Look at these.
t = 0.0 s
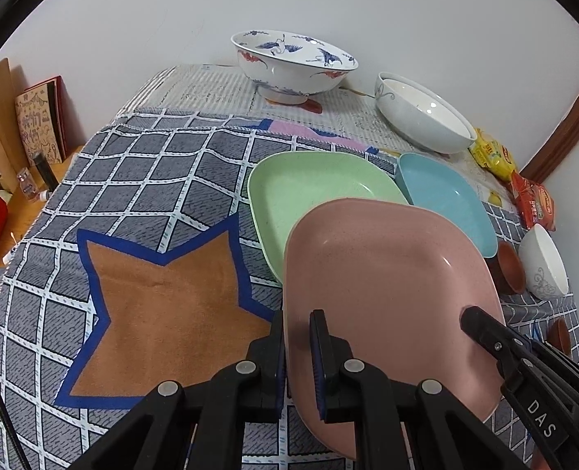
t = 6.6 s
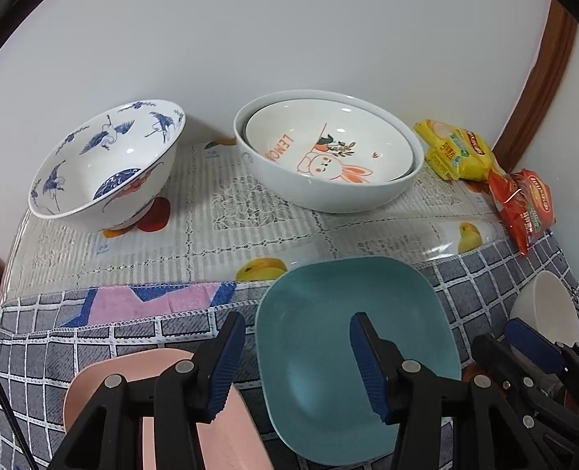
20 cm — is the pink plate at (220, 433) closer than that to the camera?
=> Yes.
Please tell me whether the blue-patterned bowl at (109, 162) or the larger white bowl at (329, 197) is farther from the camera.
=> It would be the blue-patterned bowl.
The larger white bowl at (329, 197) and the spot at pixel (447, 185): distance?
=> 23.1 cm
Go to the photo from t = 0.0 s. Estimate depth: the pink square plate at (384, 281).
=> Its depth is about 15.3 cm.
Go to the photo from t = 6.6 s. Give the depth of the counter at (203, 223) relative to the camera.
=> Estimated at 23.3 cm.
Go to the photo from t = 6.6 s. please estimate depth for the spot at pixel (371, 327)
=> I'd estimate 10.0 cm.
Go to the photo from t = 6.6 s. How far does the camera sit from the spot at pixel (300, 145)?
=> Around 30.0 cm.
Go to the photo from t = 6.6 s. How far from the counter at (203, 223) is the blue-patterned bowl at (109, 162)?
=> Roughly 16.3 cm in a straight line.
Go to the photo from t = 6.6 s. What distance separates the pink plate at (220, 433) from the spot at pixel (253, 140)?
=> roughly 25.3 cm
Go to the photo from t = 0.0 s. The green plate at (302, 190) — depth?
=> It's 22.2 cm away.
